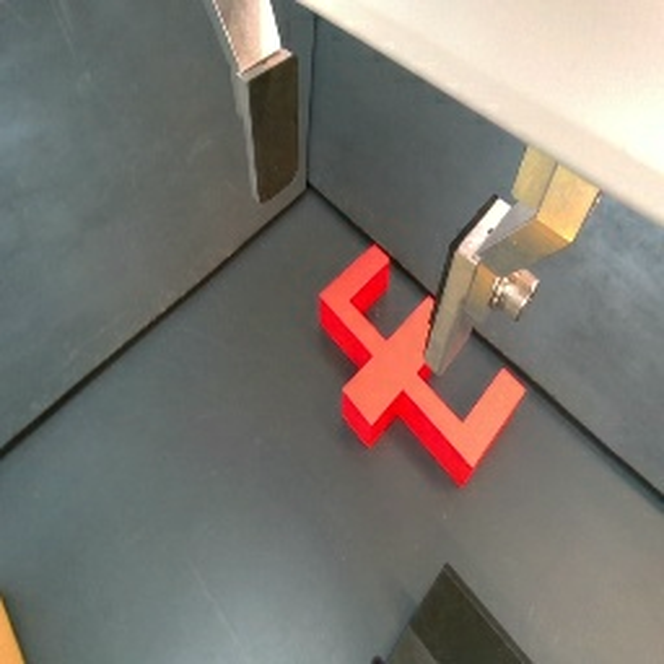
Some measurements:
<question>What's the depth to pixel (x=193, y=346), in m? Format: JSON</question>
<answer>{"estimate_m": 0.355}</answer>
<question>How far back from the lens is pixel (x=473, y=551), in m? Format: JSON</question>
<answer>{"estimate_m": 0.278}</answer>
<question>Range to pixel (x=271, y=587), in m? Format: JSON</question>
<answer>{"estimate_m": 0.269}</answer>
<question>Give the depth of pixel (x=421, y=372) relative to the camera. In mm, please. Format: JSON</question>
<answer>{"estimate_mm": 324}</answer>
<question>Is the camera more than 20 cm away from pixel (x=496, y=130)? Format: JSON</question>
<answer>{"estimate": true}</answer>
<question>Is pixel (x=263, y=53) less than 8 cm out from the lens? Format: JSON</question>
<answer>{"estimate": false}</answer>
